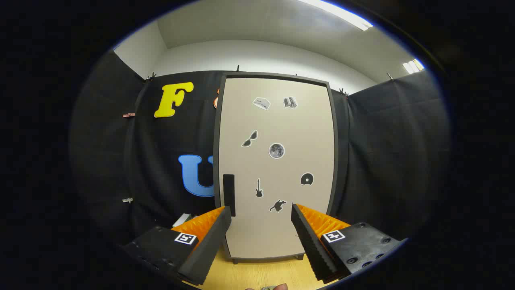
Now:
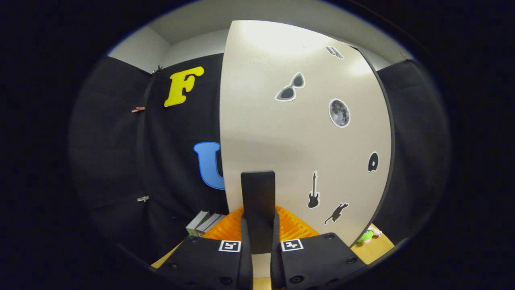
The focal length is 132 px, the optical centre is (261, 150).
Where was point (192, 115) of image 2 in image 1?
[178, 129]
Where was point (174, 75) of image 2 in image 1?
[166, 87]
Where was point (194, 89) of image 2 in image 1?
[183, 104]
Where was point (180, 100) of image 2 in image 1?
[169, 113]
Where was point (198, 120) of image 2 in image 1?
[183, 134]
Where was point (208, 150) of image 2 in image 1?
[191, 161]
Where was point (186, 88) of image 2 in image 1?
[175, 102]
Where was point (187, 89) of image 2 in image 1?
[177, 103]
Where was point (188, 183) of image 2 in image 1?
[171, 187]
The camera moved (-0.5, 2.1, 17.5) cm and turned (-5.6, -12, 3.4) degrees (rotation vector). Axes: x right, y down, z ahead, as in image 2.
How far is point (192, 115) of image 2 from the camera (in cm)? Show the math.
Match in image 1: (178, 129)
Lens distortion: too large to triangulate
Depth by eye ≈ 64.8 cm
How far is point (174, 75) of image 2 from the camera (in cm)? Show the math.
Match in image 1: (166, 87)
Lens distortion: too large to triangulate
Depth by eye ≈ 60.4 cm
